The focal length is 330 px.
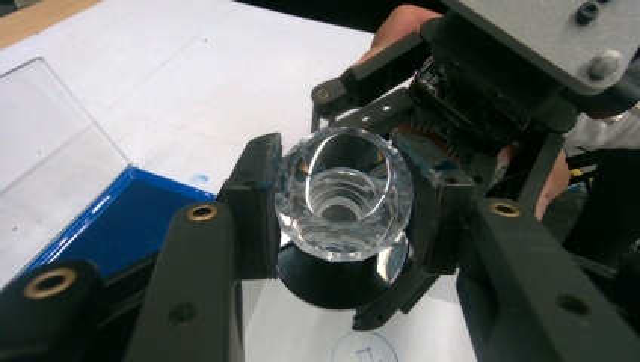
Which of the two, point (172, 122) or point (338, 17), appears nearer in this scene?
point (172, 122)

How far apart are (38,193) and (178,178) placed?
0.311 feet

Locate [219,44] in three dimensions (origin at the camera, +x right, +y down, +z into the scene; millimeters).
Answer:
(-123, -167, 398)

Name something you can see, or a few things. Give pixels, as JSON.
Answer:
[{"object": "clear faceted glass knob", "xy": [344, 198]}]

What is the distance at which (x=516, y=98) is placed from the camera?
4.12 inches

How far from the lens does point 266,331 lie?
0.631ft

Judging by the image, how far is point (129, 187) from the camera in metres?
0.228

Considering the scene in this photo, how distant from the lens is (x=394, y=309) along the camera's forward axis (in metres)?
0.128

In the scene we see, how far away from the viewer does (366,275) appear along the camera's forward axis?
10.7 cm

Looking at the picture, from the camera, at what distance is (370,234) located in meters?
0.085

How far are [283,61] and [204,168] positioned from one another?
19.0cm

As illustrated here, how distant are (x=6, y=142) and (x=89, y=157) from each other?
64 mm

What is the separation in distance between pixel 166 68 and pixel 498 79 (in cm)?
34.5

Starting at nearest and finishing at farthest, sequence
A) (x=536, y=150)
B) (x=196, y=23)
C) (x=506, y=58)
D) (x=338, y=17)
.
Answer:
1. (x=506, y=58)
2. (x=536, y=150)
3. (x=196, y=23)
4. (x=338, y=17)

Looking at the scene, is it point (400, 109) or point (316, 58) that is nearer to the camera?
point (400, 109)

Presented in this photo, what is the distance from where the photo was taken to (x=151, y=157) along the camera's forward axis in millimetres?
268

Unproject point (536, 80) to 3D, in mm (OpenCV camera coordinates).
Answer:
(67, -31, 101)

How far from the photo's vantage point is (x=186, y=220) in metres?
0.074
